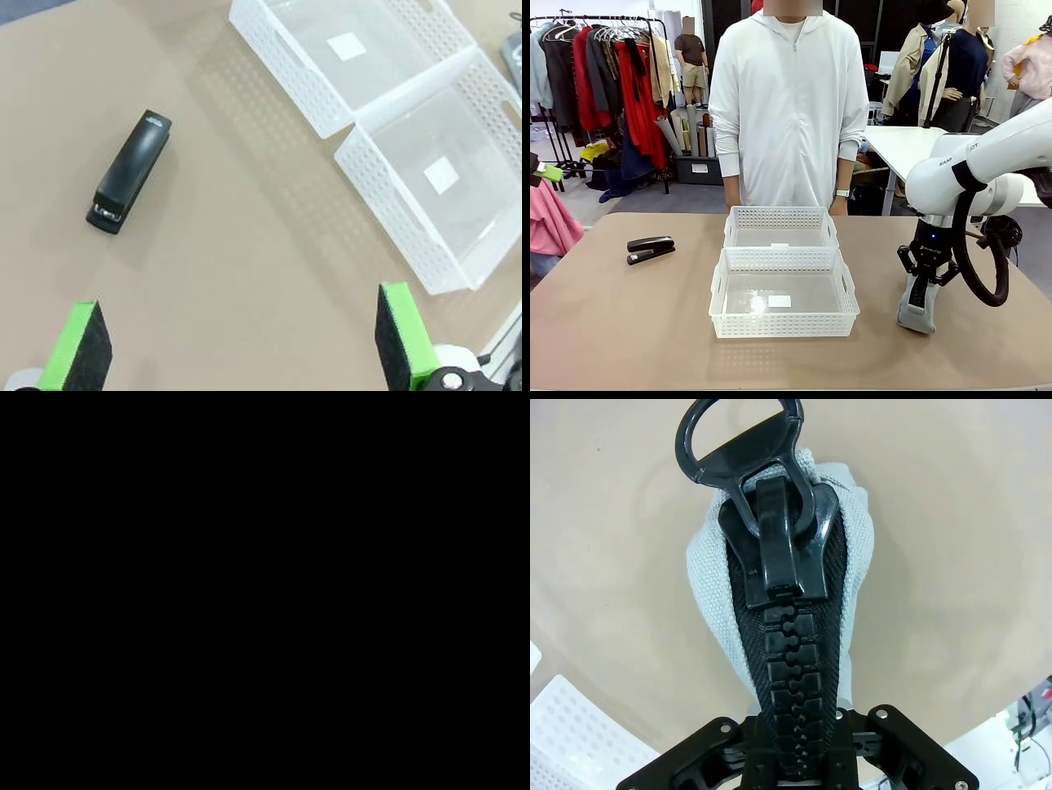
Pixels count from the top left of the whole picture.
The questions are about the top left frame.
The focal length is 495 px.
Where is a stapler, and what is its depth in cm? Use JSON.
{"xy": [131, 172], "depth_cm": 42.0}
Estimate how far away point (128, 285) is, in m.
0.43
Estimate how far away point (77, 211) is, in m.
0.45
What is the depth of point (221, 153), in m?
0.51
